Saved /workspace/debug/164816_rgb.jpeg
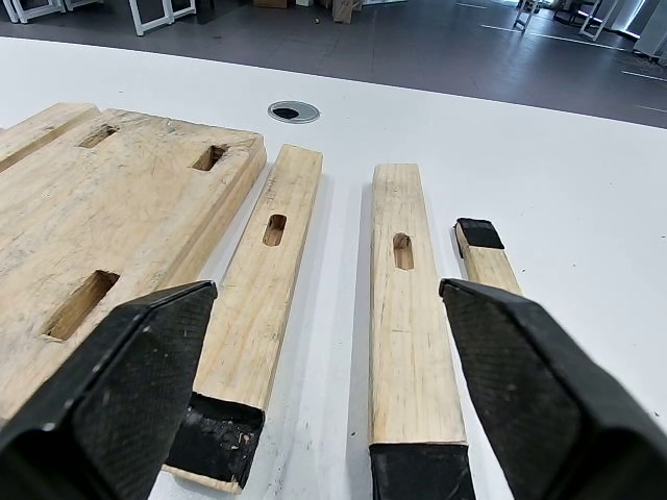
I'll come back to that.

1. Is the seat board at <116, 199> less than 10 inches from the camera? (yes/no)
Yes
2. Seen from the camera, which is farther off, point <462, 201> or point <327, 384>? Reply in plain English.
Looking at point <462, 201> and point <327, 384>, the one further back is point <462, 201>.
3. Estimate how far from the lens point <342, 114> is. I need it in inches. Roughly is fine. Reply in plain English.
The depth of point <342, 114> is 15 inches.
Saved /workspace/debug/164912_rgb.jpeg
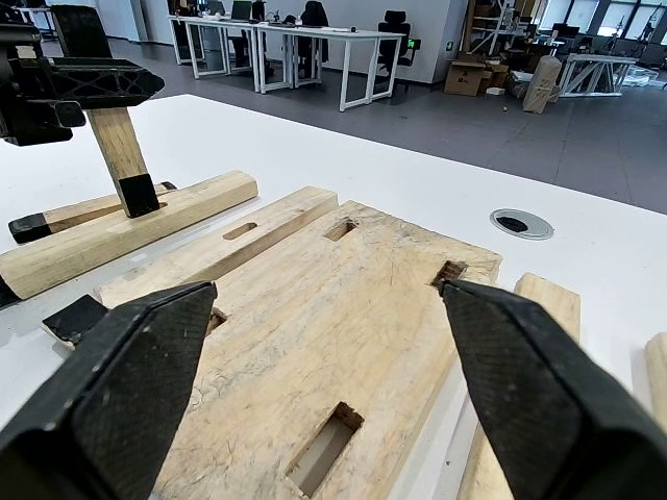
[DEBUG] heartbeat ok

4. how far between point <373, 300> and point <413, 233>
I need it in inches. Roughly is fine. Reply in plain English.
The straight-line distance between point <373, 300> and point <413, 233> is 3 inches.
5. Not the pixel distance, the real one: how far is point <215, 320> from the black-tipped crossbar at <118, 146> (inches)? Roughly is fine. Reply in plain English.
The real-world distance between point <215, 320> and the black-tipped crossbar at <118, 146> is approximately 6 inches.
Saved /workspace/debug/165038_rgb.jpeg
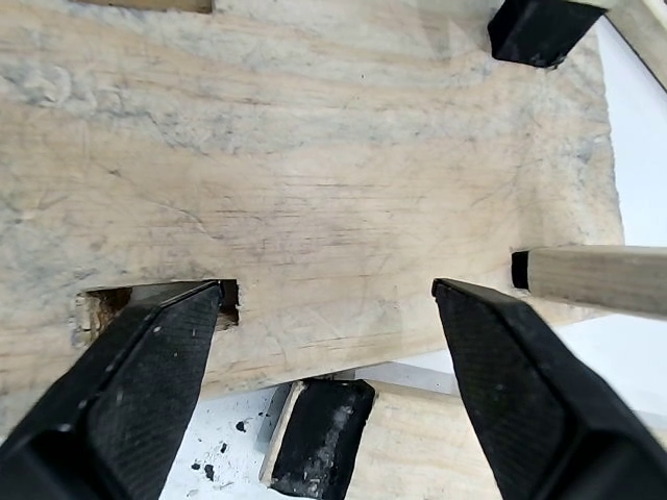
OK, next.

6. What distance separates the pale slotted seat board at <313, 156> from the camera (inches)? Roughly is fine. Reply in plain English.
From where the picture was taken, the pale slotted seat board at <313, 156> is about 5 inches away.
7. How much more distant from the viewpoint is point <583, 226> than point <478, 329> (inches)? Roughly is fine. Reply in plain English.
The camera's distance to point <583, 226> is greater than its distance to point <478, 329> by 3 inches.
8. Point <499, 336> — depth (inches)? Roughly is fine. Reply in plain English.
The camera sees point <499, 336> at a depth of 3 inches.
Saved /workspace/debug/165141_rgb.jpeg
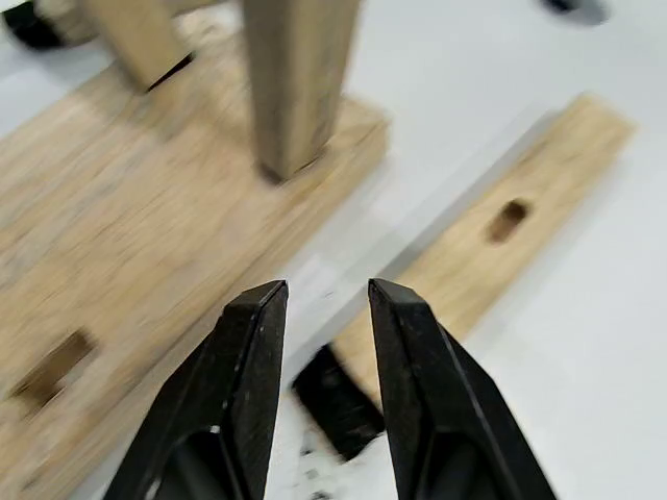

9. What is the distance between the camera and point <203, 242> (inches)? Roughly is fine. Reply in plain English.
The range from the camera to point <203, 242> is 5 inches.
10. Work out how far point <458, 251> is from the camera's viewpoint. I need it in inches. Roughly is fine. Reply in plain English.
The camera is separated from point <458, 251> by 6 inches.
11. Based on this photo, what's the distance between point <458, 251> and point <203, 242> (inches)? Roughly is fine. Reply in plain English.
Point <458, 251> and point <203, 242> sit about 4 inches from each other.
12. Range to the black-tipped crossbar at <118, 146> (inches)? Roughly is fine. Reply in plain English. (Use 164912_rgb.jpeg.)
Along the camera's viewing axis, the black-tipped crossbar at <118, 146> is 9 inches out.
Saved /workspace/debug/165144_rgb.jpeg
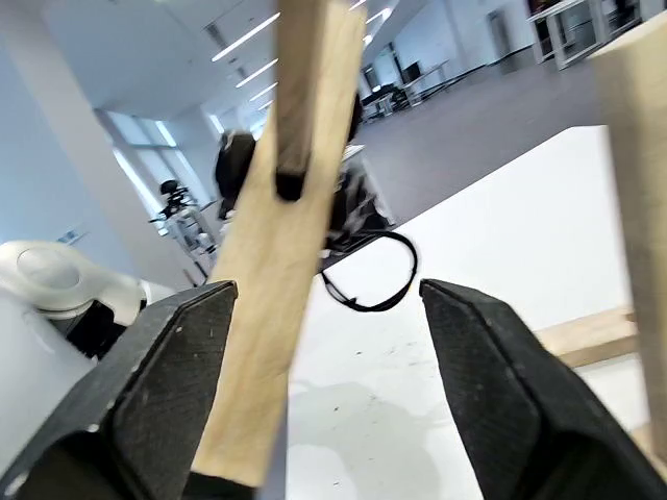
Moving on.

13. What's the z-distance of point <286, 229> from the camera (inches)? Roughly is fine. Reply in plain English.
The image puts point <286, 229> at a depth of 6 inches.
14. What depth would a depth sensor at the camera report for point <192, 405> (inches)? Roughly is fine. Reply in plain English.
In this image, the depth of point <192, 405> is roughly 3 inches.
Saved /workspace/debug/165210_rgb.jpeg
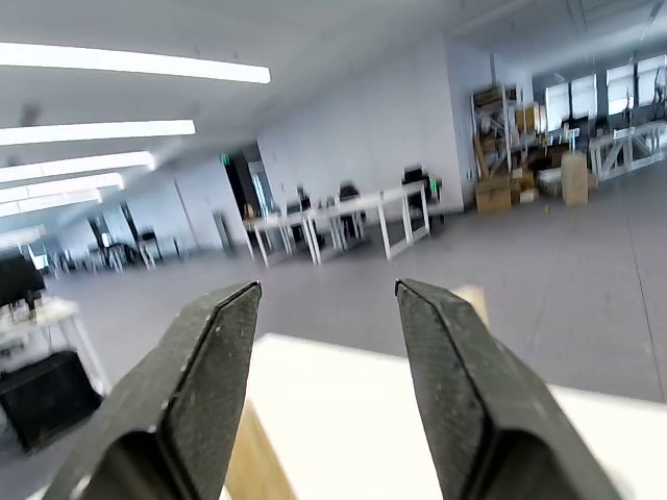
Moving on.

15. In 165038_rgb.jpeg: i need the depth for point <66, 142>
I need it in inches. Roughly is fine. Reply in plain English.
The depth of point <66, 142> is 4 inches.
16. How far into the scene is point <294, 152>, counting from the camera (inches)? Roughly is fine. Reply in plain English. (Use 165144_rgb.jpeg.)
Point <294, 152> lies at roughly 6 inches from the camera.
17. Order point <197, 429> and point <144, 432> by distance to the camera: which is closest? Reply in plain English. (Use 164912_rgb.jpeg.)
Out of point <197, 429> and point <144, 432>, closest to the camera is point <144, 432>.
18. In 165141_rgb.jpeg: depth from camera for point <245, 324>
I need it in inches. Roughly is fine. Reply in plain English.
The camera sees point <245, 324> at a depth of 3 inches.
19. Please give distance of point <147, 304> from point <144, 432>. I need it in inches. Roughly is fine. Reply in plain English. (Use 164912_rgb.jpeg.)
The segment joining point <147, 304> and point <144, 432> has a length of 1 inch.
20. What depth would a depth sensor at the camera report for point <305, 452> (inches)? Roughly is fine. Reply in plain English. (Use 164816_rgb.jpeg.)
Relative to the camera, point <305, 452> sits at a depth of 5 inches.
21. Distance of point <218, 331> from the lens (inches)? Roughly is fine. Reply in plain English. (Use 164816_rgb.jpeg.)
Point <218, 331> lies at roughly 6 inches from the camera.
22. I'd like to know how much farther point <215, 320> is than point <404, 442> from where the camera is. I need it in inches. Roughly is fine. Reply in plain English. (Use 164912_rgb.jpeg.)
Compared with point <404, 442>, point <215, 320> is farther from the lens by 2 inches.
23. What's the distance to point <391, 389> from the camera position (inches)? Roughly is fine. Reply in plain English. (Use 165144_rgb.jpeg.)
The camera sees point <391, 389> at a depth of 14 inches.
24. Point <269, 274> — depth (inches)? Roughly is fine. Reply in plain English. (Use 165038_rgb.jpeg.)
The distance from the camera to point <269, 274> is 4 inches.
